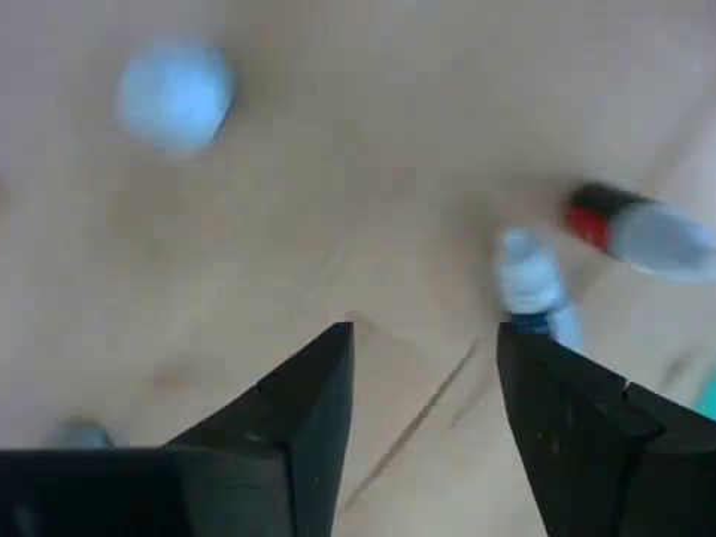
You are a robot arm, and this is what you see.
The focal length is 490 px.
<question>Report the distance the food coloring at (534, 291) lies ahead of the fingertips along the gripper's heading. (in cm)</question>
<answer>4.4 centimeters.</answer>
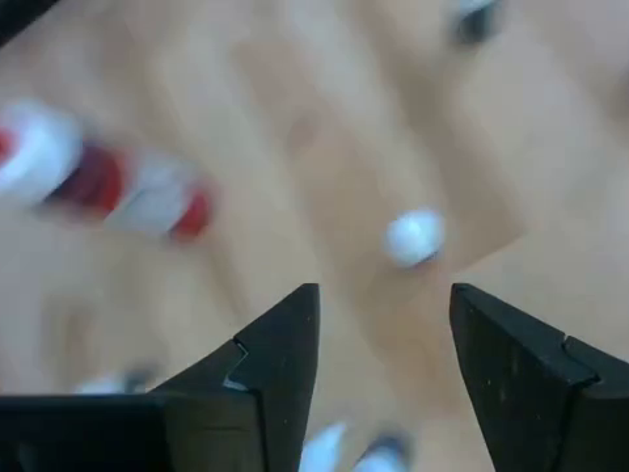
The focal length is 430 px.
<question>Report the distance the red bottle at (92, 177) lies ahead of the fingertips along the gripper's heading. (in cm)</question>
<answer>5.3 centimeters.</answer>
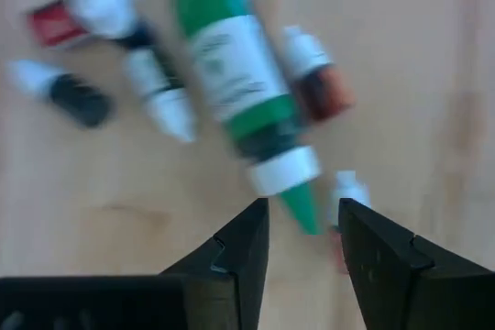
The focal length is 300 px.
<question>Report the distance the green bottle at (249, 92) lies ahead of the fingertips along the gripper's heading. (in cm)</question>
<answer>2.6 centimeters.</answer>
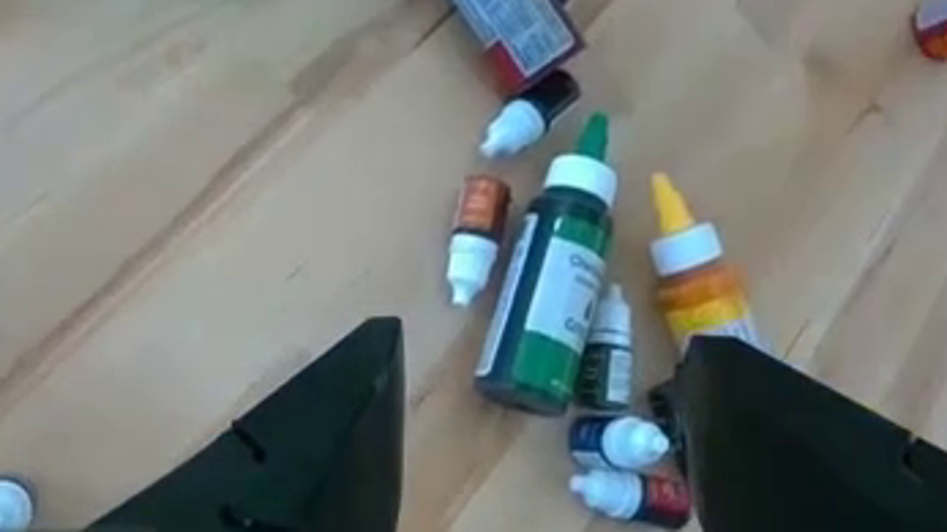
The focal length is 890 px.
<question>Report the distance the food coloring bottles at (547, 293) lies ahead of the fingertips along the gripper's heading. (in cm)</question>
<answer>19.0 centimeters.</answer>
